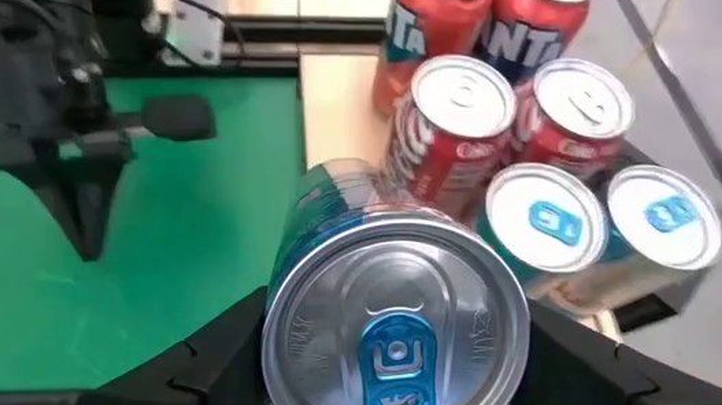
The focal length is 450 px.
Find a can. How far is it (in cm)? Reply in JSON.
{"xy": [396, 342], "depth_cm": 8.4}
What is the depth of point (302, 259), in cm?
8.2
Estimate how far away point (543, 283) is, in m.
0.191
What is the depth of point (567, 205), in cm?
19.3
